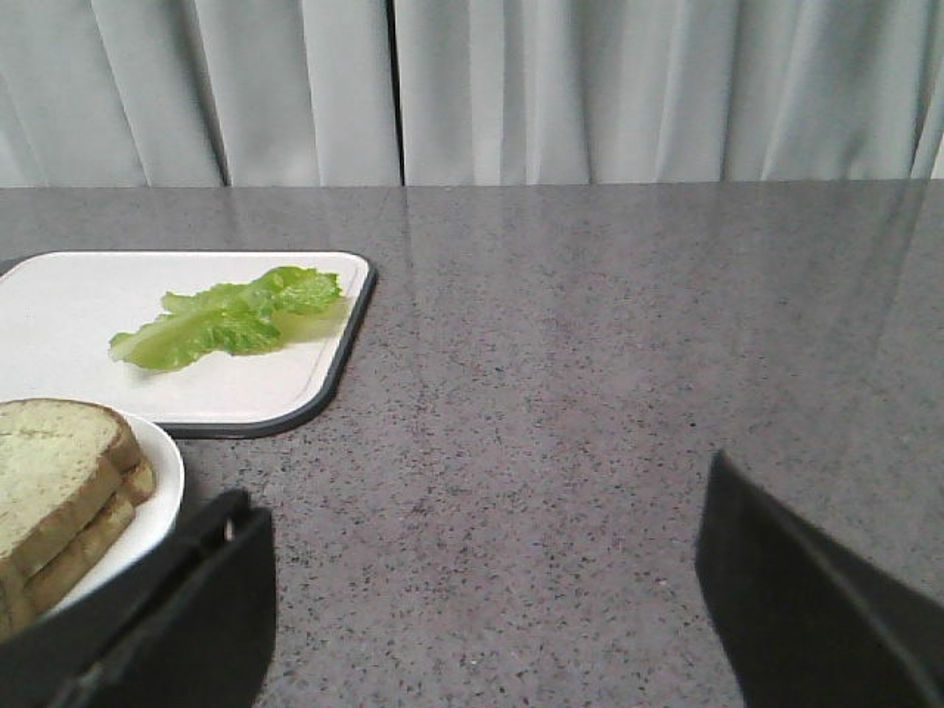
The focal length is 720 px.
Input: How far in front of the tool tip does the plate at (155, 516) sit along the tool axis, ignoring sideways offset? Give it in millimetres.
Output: Approximately 209 mm.
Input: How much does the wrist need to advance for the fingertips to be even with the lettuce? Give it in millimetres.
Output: Approximately 379 mm.
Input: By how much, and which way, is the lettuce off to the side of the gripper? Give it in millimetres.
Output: Left: 168 mm.
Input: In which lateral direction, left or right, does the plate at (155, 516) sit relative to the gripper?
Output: Left.
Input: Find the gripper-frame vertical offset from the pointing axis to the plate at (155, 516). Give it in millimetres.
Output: Down: 140 mm.
